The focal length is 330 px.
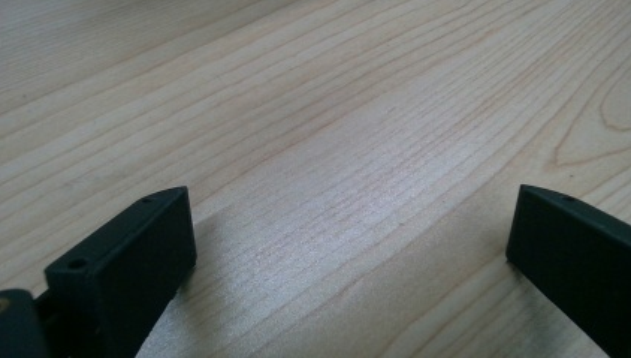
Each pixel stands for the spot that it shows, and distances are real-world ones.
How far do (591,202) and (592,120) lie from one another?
42mm

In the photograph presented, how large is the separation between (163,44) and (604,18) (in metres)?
0.230

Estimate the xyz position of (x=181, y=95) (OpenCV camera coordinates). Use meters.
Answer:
(-0.062, -0.039, 0.151)

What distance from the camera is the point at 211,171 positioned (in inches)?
5.25

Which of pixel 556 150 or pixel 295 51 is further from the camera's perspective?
pixel 295 51

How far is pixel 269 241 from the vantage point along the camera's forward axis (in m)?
0.120

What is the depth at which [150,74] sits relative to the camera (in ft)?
0.515

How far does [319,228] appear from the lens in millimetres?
122

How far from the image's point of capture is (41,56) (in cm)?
16.3

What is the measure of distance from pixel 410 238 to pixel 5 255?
0.491 ft

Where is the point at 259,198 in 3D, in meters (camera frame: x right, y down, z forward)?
(-0.022, 0.008, 0.128)

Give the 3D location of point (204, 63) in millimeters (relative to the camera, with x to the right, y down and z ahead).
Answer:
(-55, -57, 159)

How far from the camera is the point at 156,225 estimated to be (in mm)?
74

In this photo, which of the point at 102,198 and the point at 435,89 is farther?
the point at 435,89

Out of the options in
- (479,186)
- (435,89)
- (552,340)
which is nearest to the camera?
(552,340)

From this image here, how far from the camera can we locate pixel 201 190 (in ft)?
0.425

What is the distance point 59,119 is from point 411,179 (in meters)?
0.158

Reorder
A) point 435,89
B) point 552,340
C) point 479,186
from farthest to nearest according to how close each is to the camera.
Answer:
1. point 435,89
2. point 479,186
3. point 552,340

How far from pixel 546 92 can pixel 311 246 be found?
0.129 metres

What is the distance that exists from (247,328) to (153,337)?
0.031 metres

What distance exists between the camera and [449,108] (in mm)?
145

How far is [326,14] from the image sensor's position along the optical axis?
0.173m

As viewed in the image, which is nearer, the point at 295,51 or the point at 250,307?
the point at 250,307
